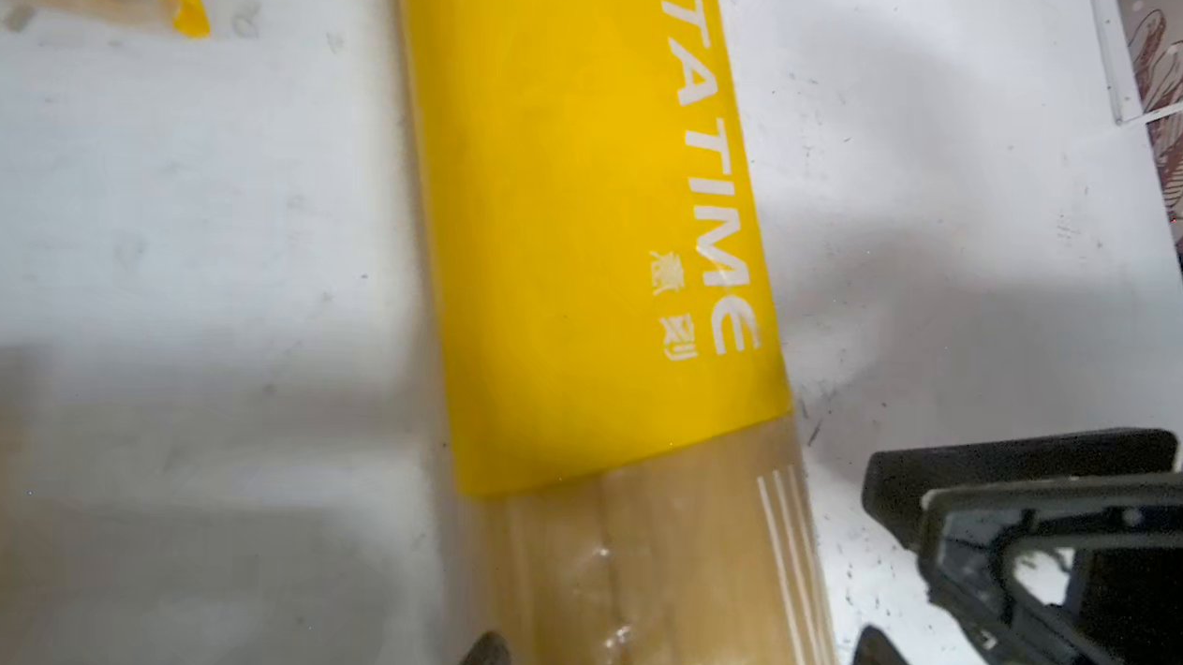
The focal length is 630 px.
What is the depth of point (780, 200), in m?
0.20
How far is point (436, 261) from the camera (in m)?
0.12
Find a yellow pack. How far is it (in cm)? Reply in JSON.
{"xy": [598, 252], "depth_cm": 12.4}
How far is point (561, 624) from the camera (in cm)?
11.4
